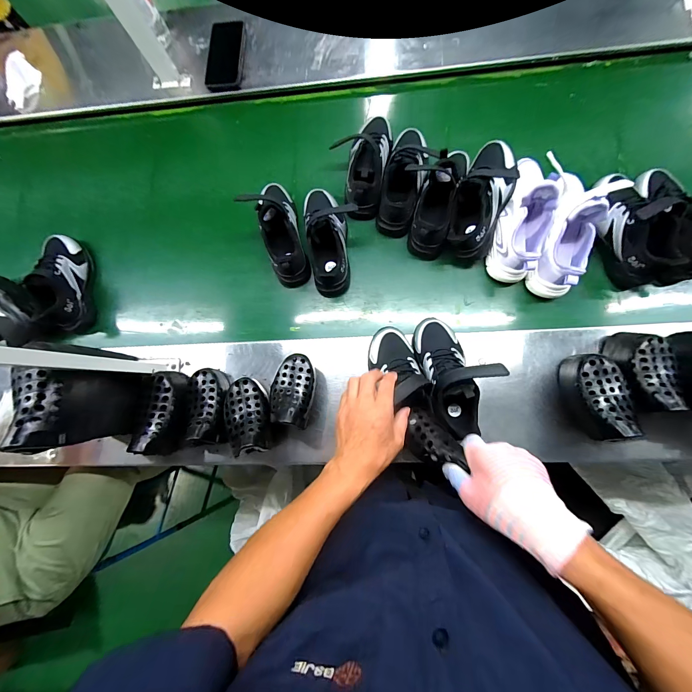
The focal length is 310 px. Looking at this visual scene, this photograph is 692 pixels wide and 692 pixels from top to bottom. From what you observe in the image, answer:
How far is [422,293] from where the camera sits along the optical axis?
62.4 cm

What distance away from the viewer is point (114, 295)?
70.2 centimetres

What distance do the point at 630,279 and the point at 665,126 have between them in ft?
1.187

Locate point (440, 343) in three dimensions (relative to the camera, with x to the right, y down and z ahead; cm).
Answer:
(16.4, -0.4, 53.4)

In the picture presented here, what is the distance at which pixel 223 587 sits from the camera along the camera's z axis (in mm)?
300

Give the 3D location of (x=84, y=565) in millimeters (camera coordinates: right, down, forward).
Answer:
(-620, 521, 727)

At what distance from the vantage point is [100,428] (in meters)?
0.515

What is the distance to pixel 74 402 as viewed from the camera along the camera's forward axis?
46.0 centimetres

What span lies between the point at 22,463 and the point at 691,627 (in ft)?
3.413

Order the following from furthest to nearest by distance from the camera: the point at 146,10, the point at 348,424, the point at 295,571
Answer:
the point at 146,10, the point at 348,424, the point at 295,571

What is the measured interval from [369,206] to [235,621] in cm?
65.1

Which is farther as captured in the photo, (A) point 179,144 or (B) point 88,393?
(A) point 179,144

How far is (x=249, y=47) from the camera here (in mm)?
683

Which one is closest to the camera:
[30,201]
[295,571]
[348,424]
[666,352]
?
[295,571]

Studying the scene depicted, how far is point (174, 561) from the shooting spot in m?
1.301

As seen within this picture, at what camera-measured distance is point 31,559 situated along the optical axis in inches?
26.24

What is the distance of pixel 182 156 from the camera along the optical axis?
0.717 meters

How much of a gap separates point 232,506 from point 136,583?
461mm

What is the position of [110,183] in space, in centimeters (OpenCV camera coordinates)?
(-57.8, -40.0, 75.3)

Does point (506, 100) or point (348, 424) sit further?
point (506, 100)

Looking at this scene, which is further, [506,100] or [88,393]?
[506,100]

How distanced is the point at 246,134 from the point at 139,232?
1.112 feet

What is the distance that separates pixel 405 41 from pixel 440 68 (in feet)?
0.319
